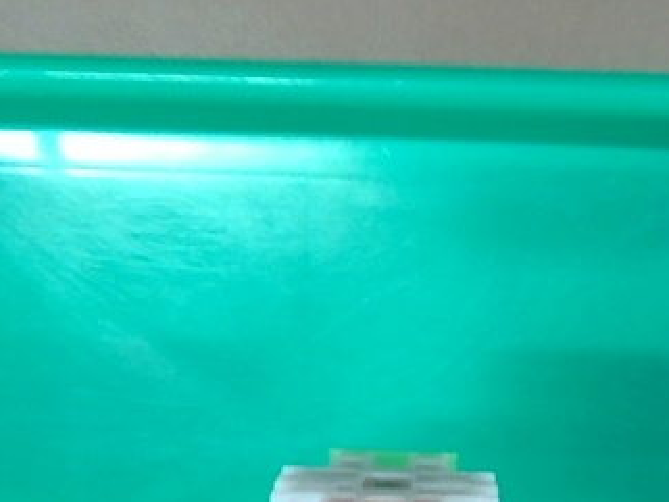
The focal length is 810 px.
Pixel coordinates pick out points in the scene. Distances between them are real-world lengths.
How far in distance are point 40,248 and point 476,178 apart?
6.02 inches

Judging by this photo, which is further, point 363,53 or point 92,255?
point 92,255

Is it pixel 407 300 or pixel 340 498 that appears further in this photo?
pixel 407 300

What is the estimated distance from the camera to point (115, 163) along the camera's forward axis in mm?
289

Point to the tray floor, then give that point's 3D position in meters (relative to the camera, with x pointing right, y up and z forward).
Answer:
[76, 369], at (-0.092, -0.043, 0.302)

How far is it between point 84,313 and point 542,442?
0.169 meters

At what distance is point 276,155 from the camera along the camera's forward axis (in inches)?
11.03

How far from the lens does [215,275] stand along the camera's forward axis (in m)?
0.289

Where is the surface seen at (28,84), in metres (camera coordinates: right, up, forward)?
(-0.093, 0.050, 0.269)

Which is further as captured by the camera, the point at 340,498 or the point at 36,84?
the point at 36,84

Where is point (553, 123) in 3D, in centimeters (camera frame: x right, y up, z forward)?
(6.8, 4.0, 25.2)

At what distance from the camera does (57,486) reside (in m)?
0.309

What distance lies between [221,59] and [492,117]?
0.091m

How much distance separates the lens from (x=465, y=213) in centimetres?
27.2

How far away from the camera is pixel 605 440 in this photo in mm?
273

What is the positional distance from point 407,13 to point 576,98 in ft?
0.208

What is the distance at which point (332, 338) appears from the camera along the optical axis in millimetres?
285

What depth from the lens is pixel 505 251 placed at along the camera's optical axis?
0.890 ft
